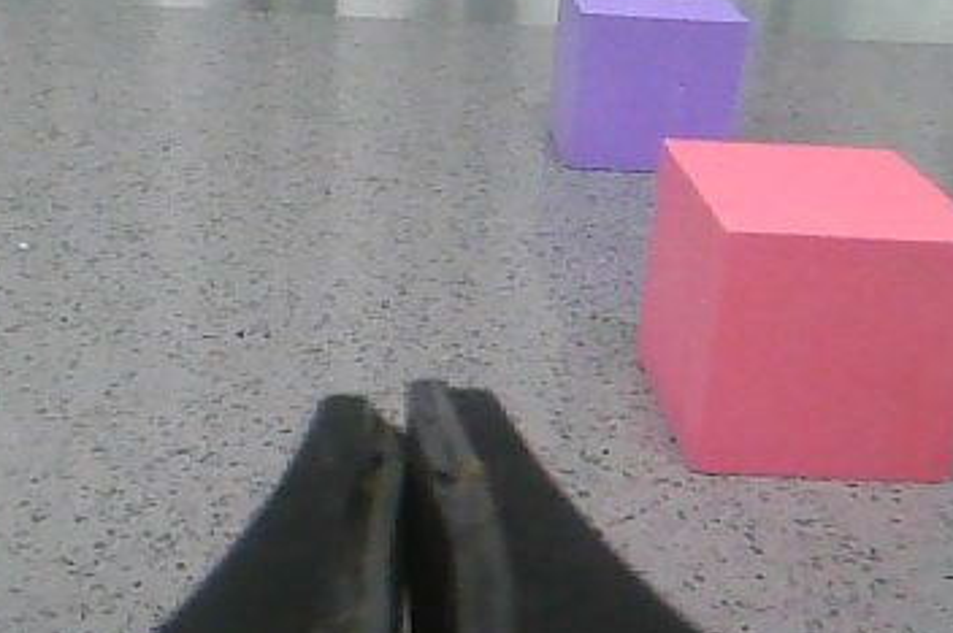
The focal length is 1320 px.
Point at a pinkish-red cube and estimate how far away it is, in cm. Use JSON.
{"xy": [816, 277], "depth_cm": 28.8}
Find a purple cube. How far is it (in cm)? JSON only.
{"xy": [648, 55], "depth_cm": 48.2}
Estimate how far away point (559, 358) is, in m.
0.353
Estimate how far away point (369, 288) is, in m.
0.387
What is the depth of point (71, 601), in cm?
25.0
